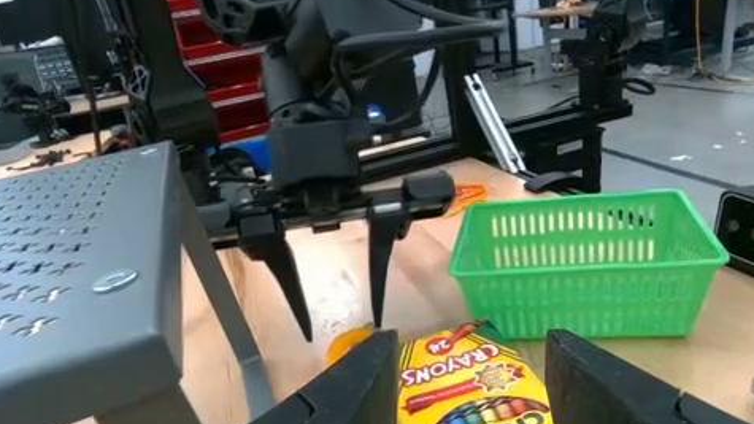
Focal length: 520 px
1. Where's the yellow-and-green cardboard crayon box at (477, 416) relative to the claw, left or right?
Right
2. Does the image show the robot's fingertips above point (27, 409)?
Yes
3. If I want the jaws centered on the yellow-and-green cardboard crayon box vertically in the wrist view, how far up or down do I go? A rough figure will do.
4 in down
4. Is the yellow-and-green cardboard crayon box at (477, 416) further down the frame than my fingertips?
Yes
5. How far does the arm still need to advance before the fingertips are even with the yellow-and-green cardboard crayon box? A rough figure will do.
4 in
